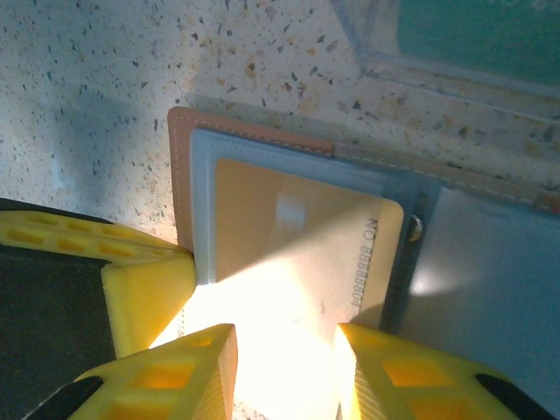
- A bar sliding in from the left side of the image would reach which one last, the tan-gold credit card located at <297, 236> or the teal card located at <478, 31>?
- the teal card
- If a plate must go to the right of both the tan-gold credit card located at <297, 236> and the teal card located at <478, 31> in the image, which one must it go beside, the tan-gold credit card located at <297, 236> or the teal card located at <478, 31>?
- the teal card
